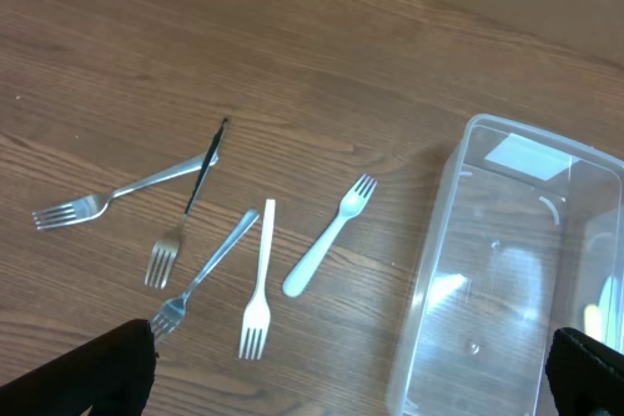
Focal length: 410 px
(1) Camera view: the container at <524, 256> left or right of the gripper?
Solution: right
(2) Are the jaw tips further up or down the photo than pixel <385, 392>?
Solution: up
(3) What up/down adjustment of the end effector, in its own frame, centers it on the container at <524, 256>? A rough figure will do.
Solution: down 200 mm
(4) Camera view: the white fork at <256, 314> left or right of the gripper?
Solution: left
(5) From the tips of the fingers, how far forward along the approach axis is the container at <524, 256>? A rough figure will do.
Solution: 327 mm
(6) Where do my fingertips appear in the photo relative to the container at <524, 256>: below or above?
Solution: below
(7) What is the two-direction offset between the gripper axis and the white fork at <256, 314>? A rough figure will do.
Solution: left 101 mm, then down 222 mm
